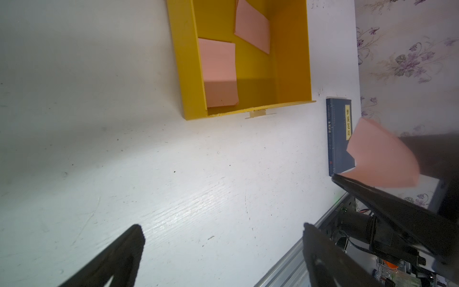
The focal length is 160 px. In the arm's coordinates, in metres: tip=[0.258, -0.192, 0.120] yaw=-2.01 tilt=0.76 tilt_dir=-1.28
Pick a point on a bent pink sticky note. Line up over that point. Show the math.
Bent pink sticky note: pixel (386, 162)
Where the gripper would land: (171, 188)
Gap right in the picture ≈ 0.121 m
Gap up in the picture ≈ 0.035 m
Picture right, in the arm's axes = (cos(yaw), sin(yaw)) = (cos(-2.01), sin(-2.01)) = (-0.425, -0.905)
Picture up, in the arm's axes = (-sin(yaw), cos(yaw)) = (0.905, -0.425)
Move = gap right × picture right + gap up × picture up = 0.121 × (-0.425, -0.905) + 0.035 × (0.905, -0.425) = (-0.020, -0.124) m
Target = tip + move = (0.258, -0.192) + (-0.020, -0.124) = (0.238, -0.316) m
Distance to move = √((-0.020)² + (-0.124)²) = 0.126 m
Lined up before moving (within 0.02 m)? 0.126 ≥ 0.02, so no
